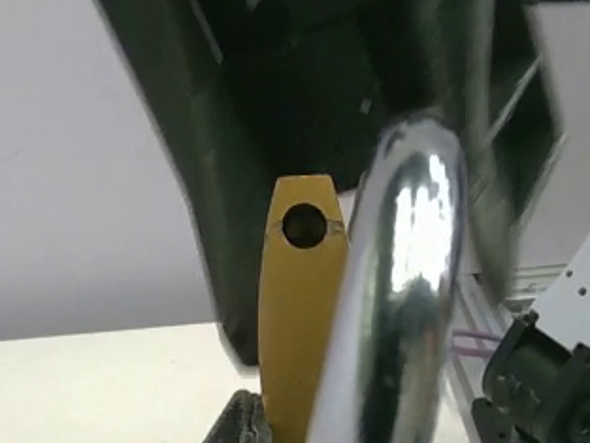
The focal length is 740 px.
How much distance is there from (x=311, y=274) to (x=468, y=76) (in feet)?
0.235

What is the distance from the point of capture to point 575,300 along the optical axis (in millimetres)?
483

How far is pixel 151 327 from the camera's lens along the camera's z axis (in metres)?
0.834

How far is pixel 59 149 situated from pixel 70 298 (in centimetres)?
17.2

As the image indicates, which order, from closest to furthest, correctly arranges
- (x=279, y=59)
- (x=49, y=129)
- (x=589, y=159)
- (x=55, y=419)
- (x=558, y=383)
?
(x=279, y=59), (x=558, y=383), (x=55, y=419), (x=49, y=129), (x=589, y=159)

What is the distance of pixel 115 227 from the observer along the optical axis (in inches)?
30.50

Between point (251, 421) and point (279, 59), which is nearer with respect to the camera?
point (251, 421)

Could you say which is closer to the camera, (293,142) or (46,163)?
(293,142)

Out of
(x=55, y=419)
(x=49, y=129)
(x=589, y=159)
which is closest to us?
(x=55, y=419)

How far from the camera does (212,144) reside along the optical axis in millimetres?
183

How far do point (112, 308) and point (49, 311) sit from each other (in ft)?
0.221

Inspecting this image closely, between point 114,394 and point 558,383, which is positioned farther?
point 114,394

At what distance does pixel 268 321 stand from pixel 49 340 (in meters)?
0.703

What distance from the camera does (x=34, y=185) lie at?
2.445 feet

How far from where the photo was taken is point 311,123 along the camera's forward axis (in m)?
0.206

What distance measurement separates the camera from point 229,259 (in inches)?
6.75

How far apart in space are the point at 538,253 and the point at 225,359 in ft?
1.245

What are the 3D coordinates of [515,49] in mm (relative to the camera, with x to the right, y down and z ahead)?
(58, -45, 200)

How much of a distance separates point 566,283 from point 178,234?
0.423 m

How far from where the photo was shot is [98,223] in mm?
771

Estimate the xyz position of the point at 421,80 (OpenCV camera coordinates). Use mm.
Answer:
(29, -31, 171)

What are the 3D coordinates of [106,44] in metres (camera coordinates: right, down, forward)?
(-0.167, -0.156, 0.687)

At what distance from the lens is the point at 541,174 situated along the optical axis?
0.199m
